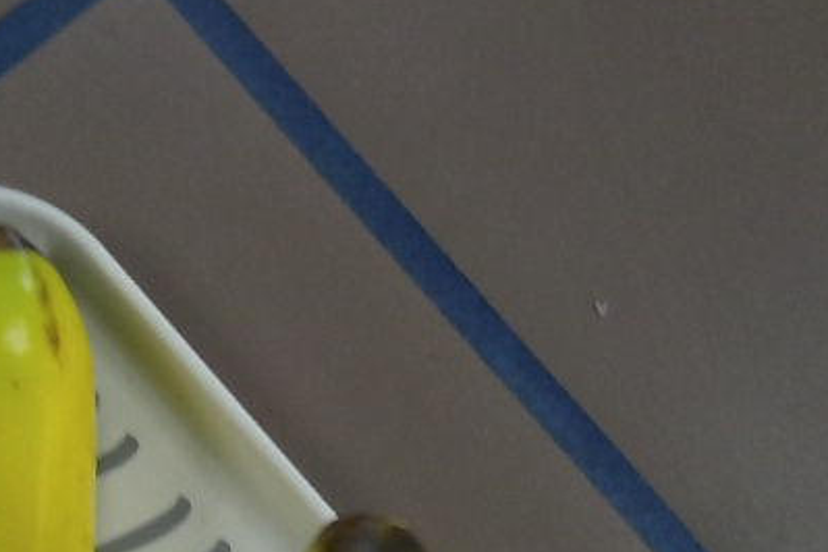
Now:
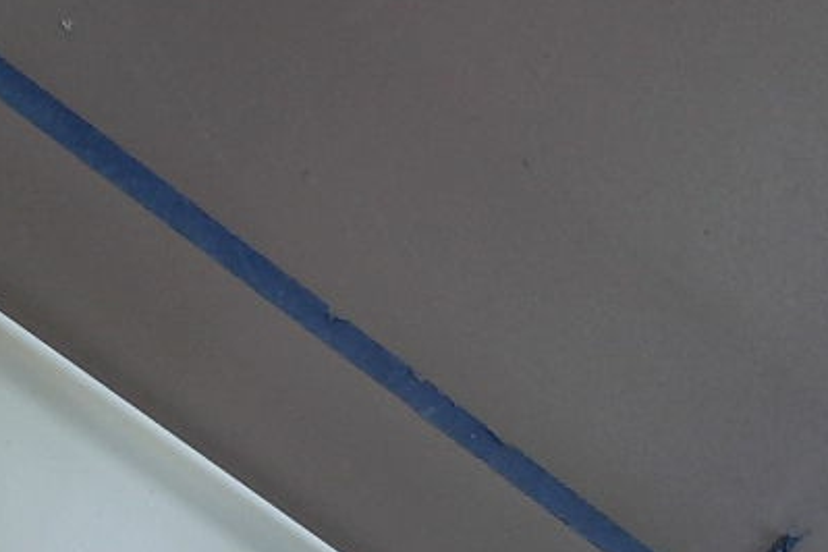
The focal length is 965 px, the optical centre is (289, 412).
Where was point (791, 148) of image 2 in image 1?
out of view
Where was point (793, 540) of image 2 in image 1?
out of view
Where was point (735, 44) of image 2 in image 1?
out of view
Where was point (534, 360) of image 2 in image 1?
out of view
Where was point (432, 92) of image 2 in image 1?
out of view
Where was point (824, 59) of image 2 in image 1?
out of view
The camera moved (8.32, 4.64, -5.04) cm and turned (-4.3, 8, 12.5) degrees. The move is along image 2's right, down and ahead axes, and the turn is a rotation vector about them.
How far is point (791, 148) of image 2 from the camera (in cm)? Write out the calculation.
Match in image 1: out of view, so can't triangulate
Depth ≈ 32.8 cm
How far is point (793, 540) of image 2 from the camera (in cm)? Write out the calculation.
Match in image 1: out of view, so can't triangulate
Depth ≈ 31.8 cm
